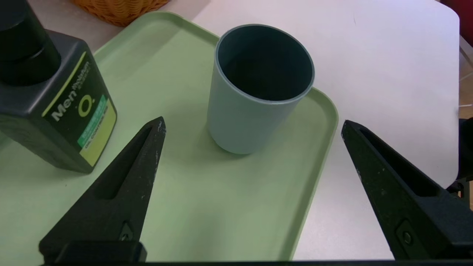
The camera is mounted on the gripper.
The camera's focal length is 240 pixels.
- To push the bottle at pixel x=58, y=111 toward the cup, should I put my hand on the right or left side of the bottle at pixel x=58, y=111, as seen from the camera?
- Left
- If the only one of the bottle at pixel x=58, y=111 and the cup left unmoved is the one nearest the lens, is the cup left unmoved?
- No
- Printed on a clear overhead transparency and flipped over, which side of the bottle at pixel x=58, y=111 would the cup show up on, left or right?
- Left
